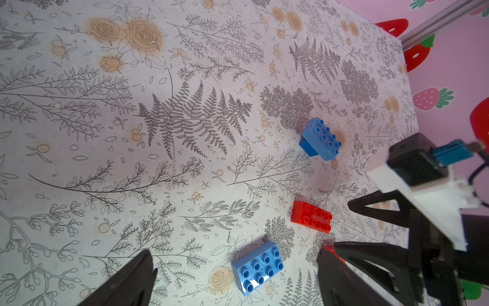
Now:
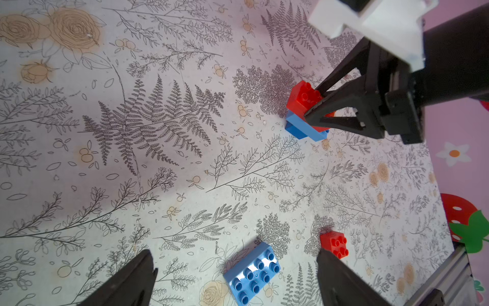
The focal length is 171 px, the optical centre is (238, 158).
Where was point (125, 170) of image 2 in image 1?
[164, 153]
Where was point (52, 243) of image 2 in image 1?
[98, 201]
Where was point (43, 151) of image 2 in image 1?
[105, 126]
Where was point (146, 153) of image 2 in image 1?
[182, 142]
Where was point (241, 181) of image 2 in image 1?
[256, 182]
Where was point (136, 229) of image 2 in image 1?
[165, 205]
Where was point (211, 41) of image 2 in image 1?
[246, 61]
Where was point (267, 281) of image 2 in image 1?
[270, 275]
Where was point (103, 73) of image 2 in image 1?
[159, 72]
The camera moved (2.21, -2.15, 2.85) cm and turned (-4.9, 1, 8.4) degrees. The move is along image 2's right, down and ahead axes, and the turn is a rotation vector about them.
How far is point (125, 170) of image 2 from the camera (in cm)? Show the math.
Match in image 1: (164, 153)
Lens distortion: small
With the camera's turn undone = (164, 153) rotated by (4.9, -1, -8.4) degrees = (159, 149)
Disparity in x = 159 - 125 = 34 px
Pixels from centre = 159 - 238 = -79 px
Depth = (focal length × move right - pixels from centre × move ahead) / disparity = (171 × 2.21 - (-79) × 2.85) / 34 = (377.91 - (-225.15)) / 34 = 603.06 / 34 = 17.7 cm
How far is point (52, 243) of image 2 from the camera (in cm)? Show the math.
Match in image 1: (98, 201)
Lens distortion: small, but non-square pixels can throw off triangulation
Depth ≈ 14.6 cm
